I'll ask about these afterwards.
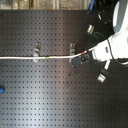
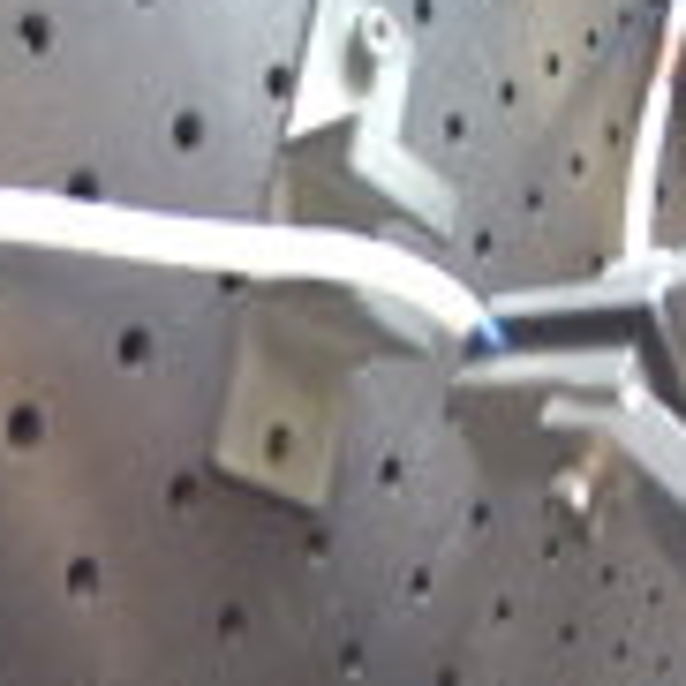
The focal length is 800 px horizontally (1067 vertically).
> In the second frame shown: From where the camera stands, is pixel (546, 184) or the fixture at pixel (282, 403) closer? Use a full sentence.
Depth-wise, of pixel (546, 184) and the fixture at pixel (282, 403), the nearer is the fixture at pixel (282, 403).
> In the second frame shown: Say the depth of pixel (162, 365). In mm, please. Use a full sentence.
Along the camera's viewing axis, pixel (162, 365) is 149 mm out.
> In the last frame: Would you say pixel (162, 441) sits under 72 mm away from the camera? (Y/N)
N
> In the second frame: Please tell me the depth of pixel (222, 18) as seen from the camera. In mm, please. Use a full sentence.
Looking through the camera, pixel (222, 18) is about 157 mm away.
